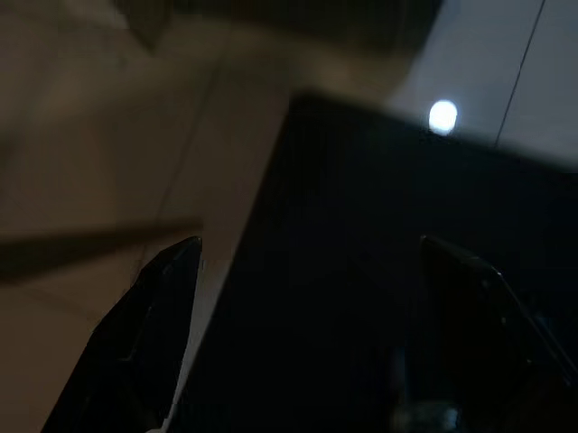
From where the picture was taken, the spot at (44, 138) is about 0.83 metres away.
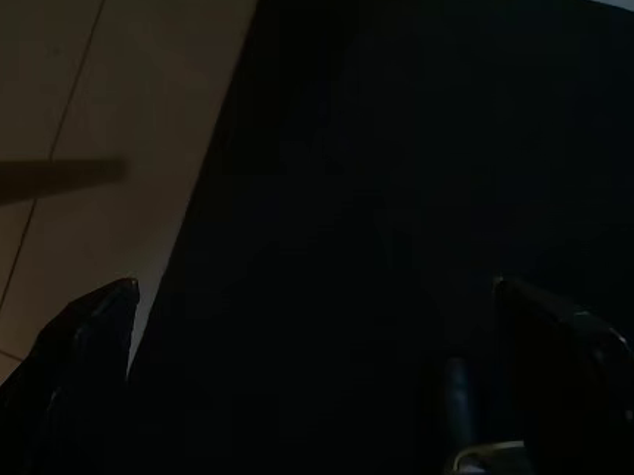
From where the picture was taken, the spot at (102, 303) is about 0.09 metres away.
